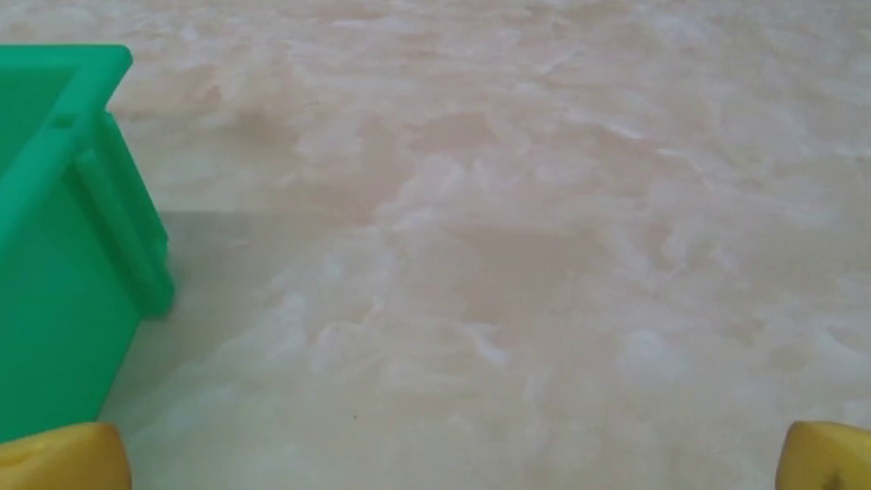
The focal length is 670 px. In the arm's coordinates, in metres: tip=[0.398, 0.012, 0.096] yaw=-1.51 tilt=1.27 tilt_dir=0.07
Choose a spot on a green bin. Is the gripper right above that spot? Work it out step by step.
Green bin: pixel (12, 234)
Going straight down, the gripper lands: below the image
Gap right in the image ≈ -0.093 m
Gap up in the image ≈ 0.054 m
Image right, in the arm's axes = (cos(yaw), sin(yaw)) = (cos(-1.51), sin(-1.51)) = (0.061, -0.998)
Image up, in the arm's axes = (-sin(yaw), cos(yaw)) = (0.998, 0.061)
Move = gap right * image right + gap up * image up = -0.093 * (0.061, -0.998) + 0.054 * (0.998, 0.061) = (0.048, 0.096) m
New position = tip + move = (0.398, 0.012) + (0.048, 0.096) = (0.446, 0.108) m
Length of the move = sqrt(0.048^2 + 0.096^2) = 0.107 m
Lined up (within 0.02 m)? 0.107 >= 0.02, so no
